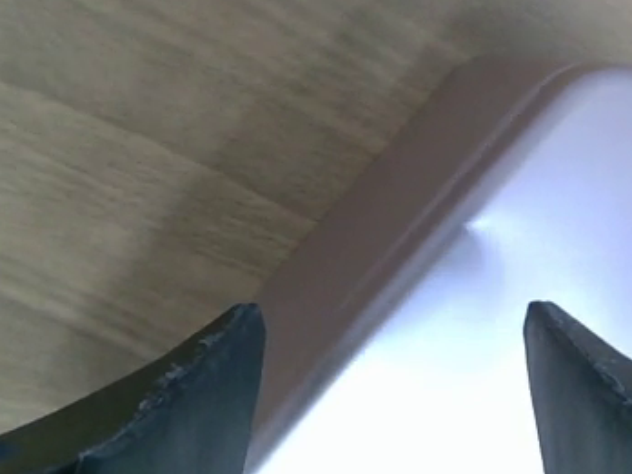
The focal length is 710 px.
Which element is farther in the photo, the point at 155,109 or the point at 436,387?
the point at 155,109

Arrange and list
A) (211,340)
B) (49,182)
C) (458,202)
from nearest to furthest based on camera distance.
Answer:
(211,340) < (458,202) < (49,182)

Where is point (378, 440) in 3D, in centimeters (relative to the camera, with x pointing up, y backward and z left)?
(-4.9, -17.0, -1.5)

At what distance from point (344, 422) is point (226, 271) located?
69 millimetres

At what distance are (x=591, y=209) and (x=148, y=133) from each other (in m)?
0.120

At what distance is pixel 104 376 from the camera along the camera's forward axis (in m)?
0.217

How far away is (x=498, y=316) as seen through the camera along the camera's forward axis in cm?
17.1

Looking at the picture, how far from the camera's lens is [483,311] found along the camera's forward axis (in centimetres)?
16.9

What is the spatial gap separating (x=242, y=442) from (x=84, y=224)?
93 millimetres

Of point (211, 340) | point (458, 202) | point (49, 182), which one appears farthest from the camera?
point (49, 182)

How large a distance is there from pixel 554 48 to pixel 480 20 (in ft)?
0.093

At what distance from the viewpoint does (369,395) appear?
0.546 feet

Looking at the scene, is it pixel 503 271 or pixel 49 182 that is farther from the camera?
pixel 49 182

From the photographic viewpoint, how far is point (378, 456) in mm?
171

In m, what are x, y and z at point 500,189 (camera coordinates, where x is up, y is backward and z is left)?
(0.011, -0.164, -0.043)

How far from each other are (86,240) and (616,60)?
176mm

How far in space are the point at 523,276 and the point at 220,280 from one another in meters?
0.092

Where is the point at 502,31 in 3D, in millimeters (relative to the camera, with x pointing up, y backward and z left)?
(64, -217, -58)

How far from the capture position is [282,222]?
0.712 feet

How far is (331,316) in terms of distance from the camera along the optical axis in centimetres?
17.4

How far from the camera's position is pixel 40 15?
0.188m

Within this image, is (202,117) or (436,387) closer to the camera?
(436,387)

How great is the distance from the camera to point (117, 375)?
0.715 ft
